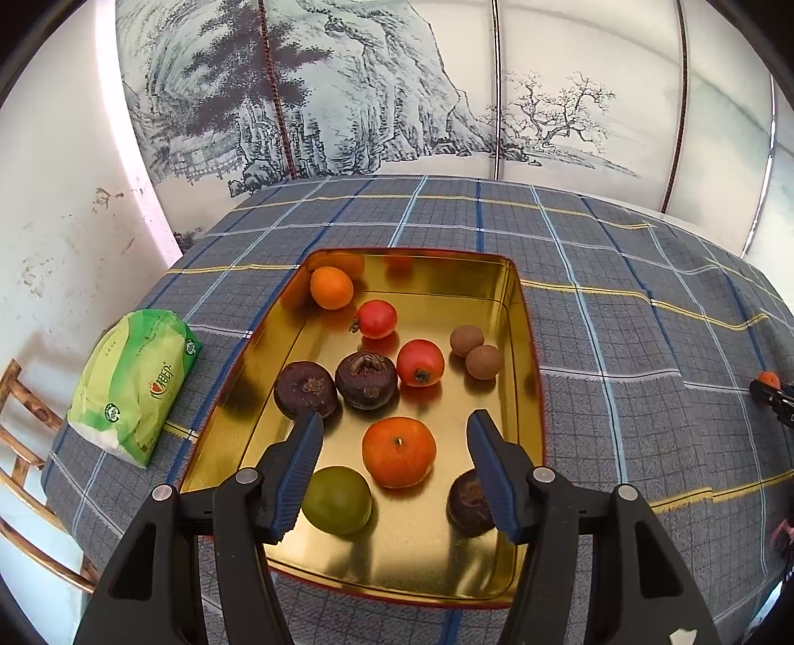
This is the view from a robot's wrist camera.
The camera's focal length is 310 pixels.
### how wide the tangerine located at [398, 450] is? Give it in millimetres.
Roughly 39 millimetres.

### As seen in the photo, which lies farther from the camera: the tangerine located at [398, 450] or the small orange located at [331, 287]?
The small orange is further away.

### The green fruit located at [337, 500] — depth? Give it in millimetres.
Roughly 129 millimetres.

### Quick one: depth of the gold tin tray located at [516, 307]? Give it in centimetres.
About 20.8 centimetres.

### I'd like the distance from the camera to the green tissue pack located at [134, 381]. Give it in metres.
About 0.173 metres from the camera.

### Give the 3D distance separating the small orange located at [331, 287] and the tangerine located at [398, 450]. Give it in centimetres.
It comes to 15.5 centimetres.

